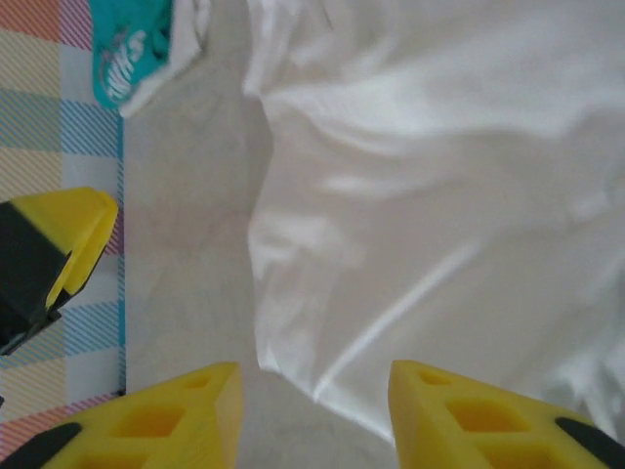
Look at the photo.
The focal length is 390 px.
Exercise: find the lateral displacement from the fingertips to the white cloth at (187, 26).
Left: 12.3 cm.
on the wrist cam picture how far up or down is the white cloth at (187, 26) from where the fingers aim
Up: 9.2 cm.
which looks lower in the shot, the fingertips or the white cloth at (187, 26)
The fingertips.
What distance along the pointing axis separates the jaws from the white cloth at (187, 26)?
About 36.5 cm.
